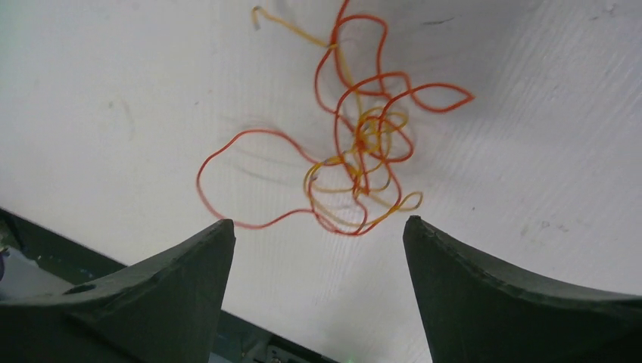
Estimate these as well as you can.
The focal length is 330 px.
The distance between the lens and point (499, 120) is 167 millimeters.
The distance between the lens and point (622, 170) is 160 millimeters.
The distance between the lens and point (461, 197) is 198 millimeters.
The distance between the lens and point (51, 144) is 317 millimeters.
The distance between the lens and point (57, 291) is 565 millimeters.
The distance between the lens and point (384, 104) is 183 millimeters.
